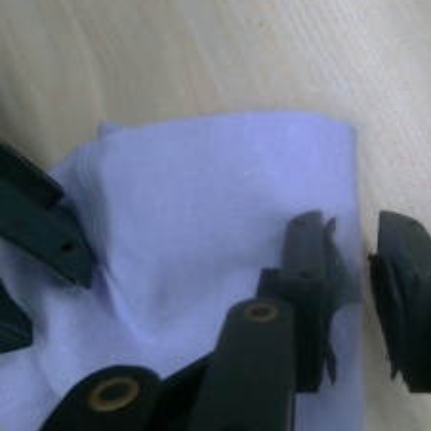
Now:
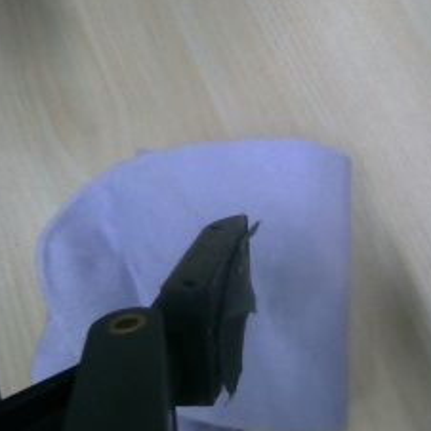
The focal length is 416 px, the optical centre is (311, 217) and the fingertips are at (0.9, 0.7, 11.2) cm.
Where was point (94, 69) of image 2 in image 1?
[58, 20]
